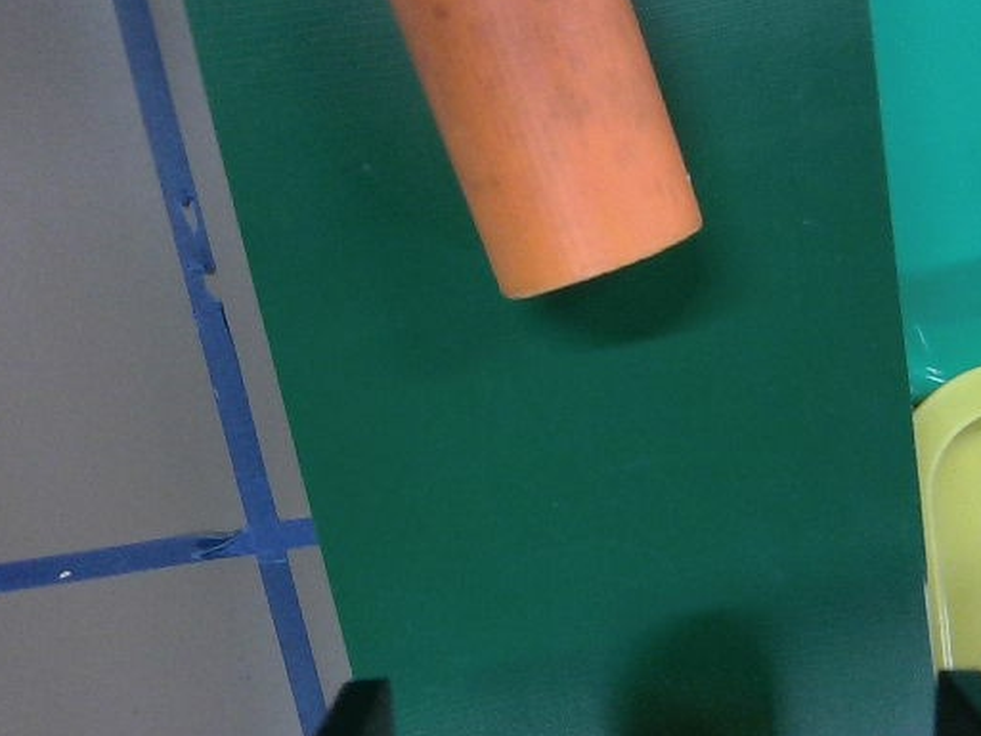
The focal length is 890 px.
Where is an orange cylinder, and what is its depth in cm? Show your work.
Location: (515, 12)
Edge pixels: (432, 112), (642, 41)
Size in the image = √((642 − 432)² + (112 − 41)²) = 222 px
Actual size ≈ 4.3 cm
Distance = focal length × actual size / size in the image = 890 × 4.3 / 222 = 17.2 cm
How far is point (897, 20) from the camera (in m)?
0.265
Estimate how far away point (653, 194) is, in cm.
17.4
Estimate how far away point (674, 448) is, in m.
0.218
